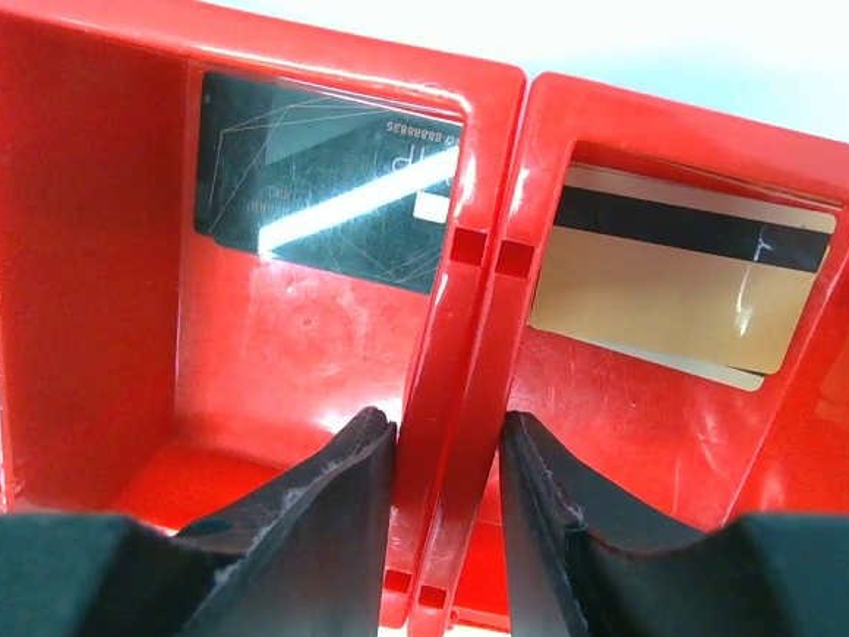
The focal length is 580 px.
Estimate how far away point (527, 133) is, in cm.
11.0
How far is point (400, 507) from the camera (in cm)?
13.3
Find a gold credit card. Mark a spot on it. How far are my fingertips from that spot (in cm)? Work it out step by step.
Where the fingertips would meet: pixel (453, 419), depth ≈ 14.9 cm
Gold credit card: pixel (688, 278), depth ≈ 18.2 cm
Ahead = object depth − fingertip depth = 18.2 − 14.9 = 3.3 cm
Right of the fingertips ≈ 7.3 cm
Down from the fingertips ≈ -4.0 cm
Straight-line distance = √(ahead² + right² + down²) = √(3.3² + 7.3² + (-4.0)²) = 9.0 cm
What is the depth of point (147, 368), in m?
0.20
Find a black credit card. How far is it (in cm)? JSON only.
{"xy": [318, 179], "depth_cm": 19.4}
